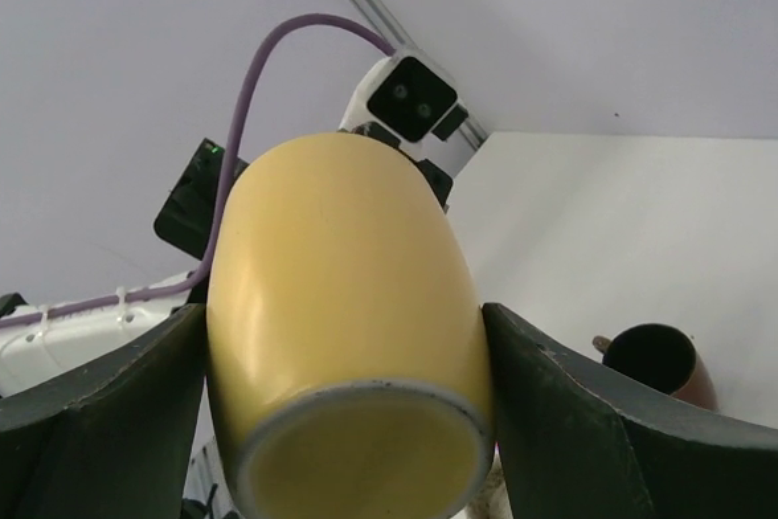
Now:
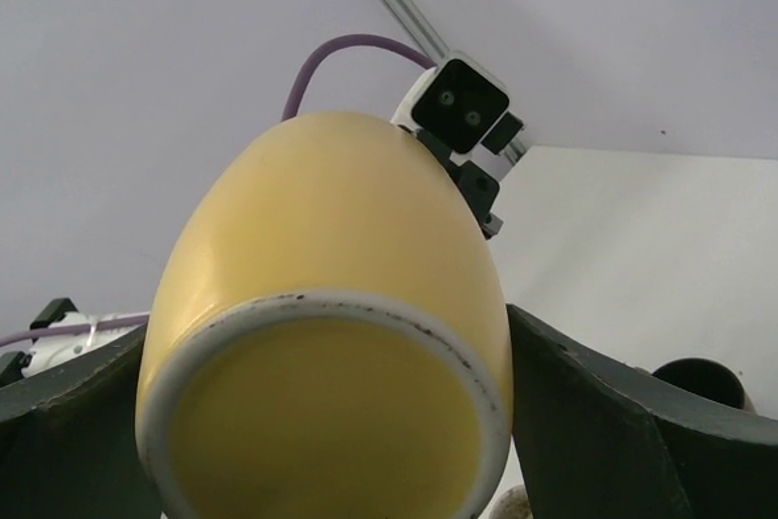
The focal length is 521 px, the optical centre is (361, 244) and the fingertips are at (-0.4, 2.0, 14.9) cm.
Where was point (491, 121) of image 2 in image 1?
[441, 112]
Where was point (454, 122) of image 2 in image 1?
[407, 114]
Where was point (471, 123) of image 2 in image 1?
[422, 115]
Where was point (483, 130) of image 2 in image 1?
[433, 120]
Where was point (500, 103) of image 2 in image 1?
[449, 97]
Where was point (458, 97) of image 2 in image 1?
[411, 91]
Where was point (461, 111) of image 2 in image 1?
[413, 104]
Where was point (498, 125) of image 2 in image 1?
[448, 115]
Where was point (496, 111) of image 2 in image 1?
[446, 104]
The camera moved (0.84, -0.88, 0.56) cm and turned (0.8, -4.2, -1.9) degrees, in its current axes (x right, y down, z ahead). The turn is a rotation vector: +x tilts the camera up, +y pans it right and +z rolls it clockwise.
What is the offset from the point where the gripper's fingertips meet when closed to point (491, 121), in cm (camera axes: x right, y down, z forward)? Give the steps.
Same point in image 1: (441, 112)
Lens distortion: small
Corrected for the turn = (441, 112) rotated by (-0.8, 4.2, 1.9) degrees = (485, 121)
Disparity in x = 485 - 491 = -6 px, too small to triangulate
Depth by eye ~ 28.2 cm
Right of the camera = (x - centre x) * depth / focal length = (491 - 361) * 28.2 / 521 = 7.0 cm
Down from the camera = (y - centre y) * depth / focal length = (121 - 244) * 28.2 / 521 = -6.7 cm
From the fingertips = (right, down, depth) - fingertips = (7.0, -6.7, 28.2) - (-0.4, 2.0, 14.9) = (7.4, -8.7, 13.3) cm
Would the fingertips close on that exact spot? no
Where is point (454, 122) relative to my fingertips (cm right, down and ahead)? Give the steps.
Same point in image 1: (407, 114)
Lens distortion: small
Corrected for the turn = (407, 114) rotated by (-0.8, 4.2, 1.9) degrees = (450, 123)
Disparity in x = 450 - 454 = -4 px, too small to triangulate
Depth by eye ~ 28.2 cm
Right of the camera = (x - centre x) * depth / focal length = (454 - 361) * 28.2 / 521 = 5.0 cm
Down from the camera = (y - centre y) * depth / focal length = (122 - 244) * 28.2 / 521 = -6.6 cm
From the fingertips = (right, down, depth) - fingertips = (5.0, -6.6, 28.2) - (-0.4, 2.0, 14.9) = (5.4, -8.6, 13.3) cm
Would the fingertips close on that exact spot? no
